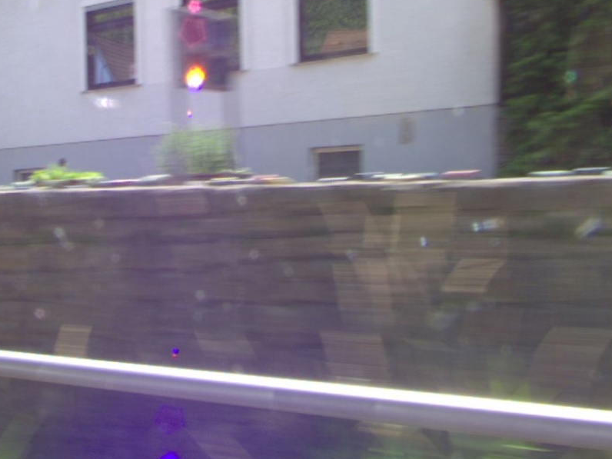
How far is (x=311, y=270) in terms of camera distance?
4.06m

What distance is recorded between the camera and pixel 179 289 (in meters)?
4.06

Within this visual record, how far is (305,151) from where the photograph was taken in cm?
1421

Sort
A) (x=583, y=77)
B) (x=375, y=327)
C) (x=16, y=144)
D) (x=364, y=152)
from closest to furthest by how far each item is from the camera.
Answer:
(x=375, y=327), (x=583, y=77), (x=364, y=152), (x=16, y=144)

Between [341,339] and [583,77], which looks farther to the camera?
[583,77]

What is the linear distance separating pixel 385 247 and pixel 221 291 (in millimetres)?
880

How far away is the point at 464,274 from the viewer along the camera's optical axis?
4067mm

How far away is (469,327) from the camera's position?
4.02 meters

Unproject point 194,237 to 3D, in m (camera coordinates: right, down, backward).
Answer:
(-0.61, 0.05, -4.07)

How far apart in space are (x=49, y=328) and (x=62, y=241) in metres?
0.47

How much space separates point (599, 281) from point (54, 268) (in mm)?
2857

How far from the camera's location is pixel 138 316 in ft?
13.2

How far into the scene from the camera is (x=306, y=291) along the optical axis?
13.3ft

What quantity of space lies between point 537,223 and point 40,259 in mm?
2640

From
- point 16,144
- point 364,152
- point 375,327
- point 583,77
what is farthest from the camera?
point 16,144

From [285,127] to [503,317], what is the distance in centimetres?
1061

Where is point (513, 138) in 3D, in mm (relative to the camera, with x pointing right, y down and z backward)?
(3251, -1394, -12837)

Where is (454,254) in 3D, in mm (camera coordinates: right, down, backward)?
(745, 123, -4112)

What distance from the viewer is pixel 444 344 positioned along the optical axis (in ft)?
13.2

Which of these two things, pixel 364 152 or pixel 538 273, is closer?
pixel 538 273

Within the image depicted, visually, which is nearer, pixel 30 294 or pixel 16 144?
pixel 30 294

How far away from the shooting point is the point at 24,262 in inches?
158

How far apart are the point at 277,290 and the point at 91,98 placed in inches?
520
